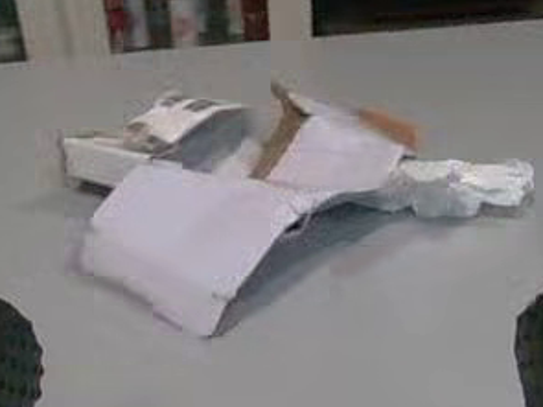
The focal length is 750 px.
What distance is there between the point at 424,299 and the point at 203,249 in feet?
0.32

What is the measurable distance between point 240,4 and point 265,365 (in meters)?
0.99

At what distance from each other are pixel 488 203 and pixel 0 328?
33.0 centimetres

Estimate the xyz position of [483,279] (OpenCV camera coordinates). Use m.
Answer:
(0.094, 0.034, 0.342)

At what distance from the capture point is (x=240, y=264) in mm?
318

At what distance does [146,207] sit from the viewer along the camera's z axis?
0.36 meters

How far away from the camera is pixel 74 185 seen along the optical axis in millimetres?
457

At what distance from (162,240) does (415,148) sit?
0.20 m

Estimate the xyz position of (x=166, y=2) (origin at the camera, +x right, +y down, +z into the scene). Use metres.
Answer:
(-0.165, -0.309, 1.196)

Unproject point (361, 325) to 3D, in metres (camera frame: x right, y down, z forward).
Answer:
(0.037, 0.051, 0.314)

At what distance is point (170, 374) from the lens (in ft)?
0.95

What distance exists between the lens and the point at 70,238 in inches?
15.60

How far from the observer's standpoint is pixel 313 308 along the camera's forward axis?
32.7 centimetres

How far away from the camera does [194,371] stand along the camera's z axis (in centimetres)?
29.1

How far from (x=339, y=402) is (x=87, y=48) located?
3.145 ft

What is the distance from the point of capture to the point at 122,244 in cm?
35.1

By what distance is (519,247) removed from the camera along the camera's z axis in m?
0.36
